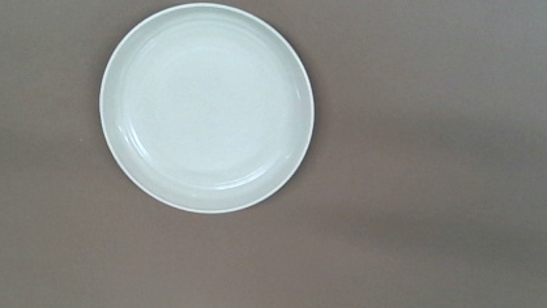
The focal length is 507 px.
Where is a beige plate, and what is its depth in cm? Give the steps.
Pixel: (207, 106)
Opposite edges: (100, 126), (312, 90)
Span in pixels = sqrt((312 - 100)^2 + (126 - 90)^2) = 215 px
Actual span ≈ 20.0 cm
Distance from the camera = focal length * actual span / span in pixels = 507 * 20.0 / 215 = 47.2 cm
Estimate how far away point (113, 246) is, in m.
0.555
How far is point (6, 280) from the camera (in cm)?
58.2
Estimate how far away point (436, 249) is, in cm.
52.9
